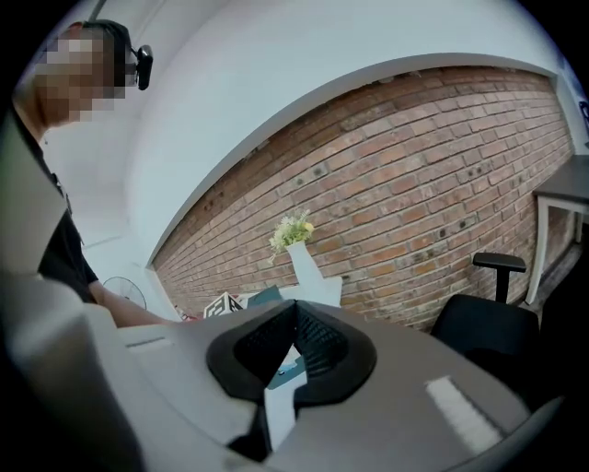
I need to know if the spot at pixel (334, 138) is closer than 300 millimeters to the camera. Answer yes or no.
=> no
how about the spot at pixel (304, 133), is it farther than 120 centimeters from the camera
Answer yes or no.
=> no
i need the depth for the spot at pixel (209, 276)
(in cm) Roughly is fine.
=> In camera coordinates, the spot at pixel (209, 276) has a depth of 100 centimeters.
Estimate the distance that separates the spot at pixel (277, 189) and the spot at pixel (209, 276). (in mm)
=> Straight-line distance, the spot at pixel (277, 189) to the spot at pixel (209, 276): 922 millimeters.
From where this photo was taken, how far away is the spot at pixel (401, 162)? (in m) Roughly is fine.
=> Along the camera's viewing axis, the spot at pixel (401, 162) is 0.41 meters out.
